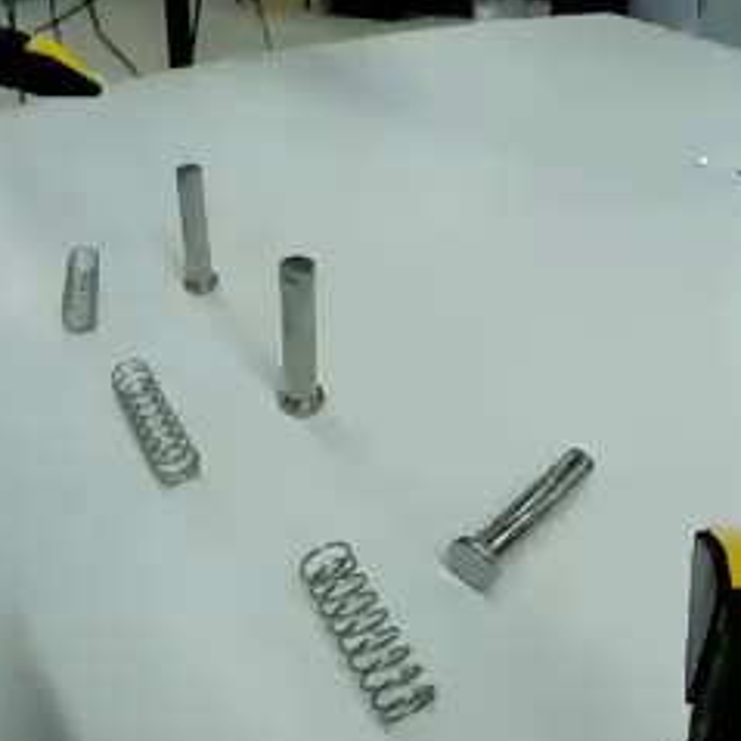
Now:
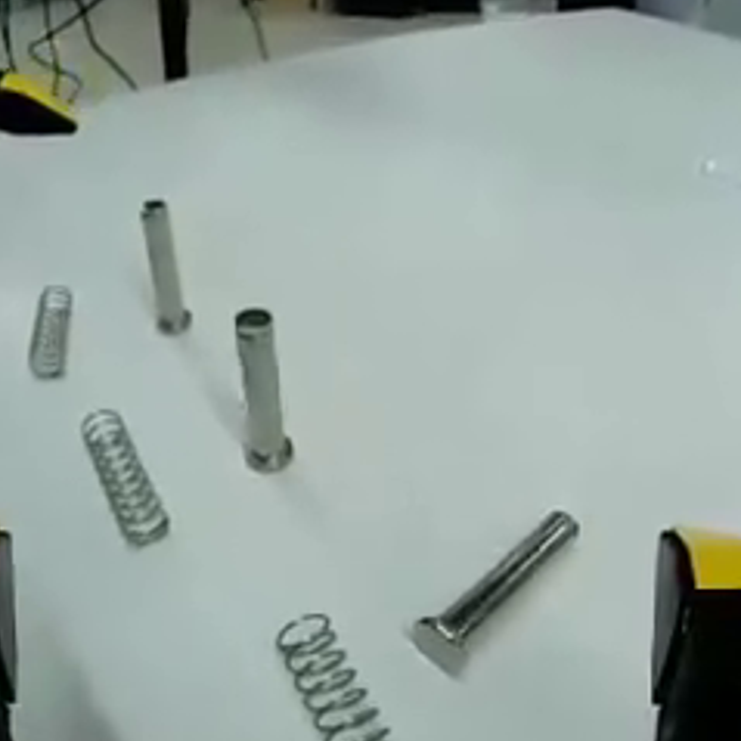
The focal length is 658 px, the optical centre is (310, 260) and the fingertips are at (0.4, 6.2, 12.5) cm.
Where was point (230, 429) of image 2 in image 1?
[263, 376]
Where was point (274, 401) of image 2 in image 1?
[310, 348]
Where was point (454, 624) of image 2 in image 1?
[487, 543]
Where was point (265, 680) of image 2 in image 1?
[289, 607]
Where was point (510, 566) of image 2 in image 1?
[535, 498]
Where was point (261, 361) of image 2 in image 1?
[303, 306]
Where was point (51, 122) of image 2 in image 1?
[77, 85]
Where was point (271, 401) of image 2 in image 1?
[308, 347]
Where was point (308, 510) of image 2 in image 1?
[340, 449]
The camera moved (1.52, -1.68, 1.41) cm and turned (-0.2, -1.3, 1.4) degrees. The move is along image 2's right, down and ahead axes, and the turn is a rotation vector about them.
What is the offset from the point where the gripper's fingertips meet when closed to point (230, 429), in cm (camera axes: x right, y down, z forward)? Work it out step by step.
Match in image 1: (263, 376)
Lens distortion: small
Without the rotation = (263, 376) rotated by (0.2, 1.3, -1.4) degrees = (281, 374)
Disparity in y = 374 - 429 = -55 px
Pixels from centre = 374 - 260 = 114 px
Depth = (focal length * move down - pixels from centre * move ahead) / disparity = (658 * (-1.68) - 114 * 1.41) / (-55) = (-1105.44 - 160.74) / (-55) = -1266.18 / (-55) = 23.0 cm
Right of the camera: about -2.9 cm
Down from the camera: about 6.1 cm
Offset = (right, down, depth) - fingertips = (-2.9, 6.1, 23.0) - (0.4, 6.2, 12.5) = (-3.3, -0.1, 10.5) cm
Is that point where the fingertips would close? no
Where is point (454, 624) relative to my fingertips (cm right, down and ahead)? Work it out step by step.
Match in image 1: (487, 543)
Lens distortion: too large to triangulate
Estimated depth: about 15.5 cm
Right of the camera: about 3.9 cm
Down from the camera: about 9.8 cm
Offset = (right, down, depth) - fingertips = (3.9, 9.8, 15.5) - (0.4, 6.2, 12.5) = (3.5, 3.6, 3.0) cm
Is that point where the fingertips would close? no
